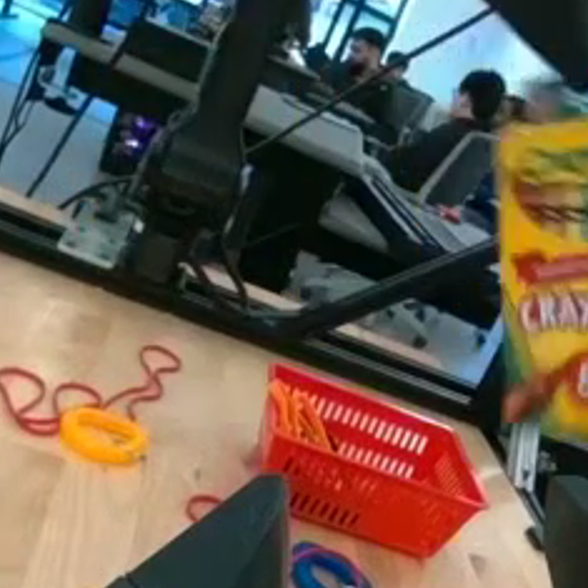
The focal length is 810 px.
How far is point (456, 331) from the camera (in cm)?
104.3
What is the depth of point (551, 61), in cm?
26.3
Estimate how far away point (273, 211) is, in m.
1.14
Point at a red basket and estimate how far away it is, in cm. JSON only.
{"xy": [386, 489], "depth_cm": 51.1}
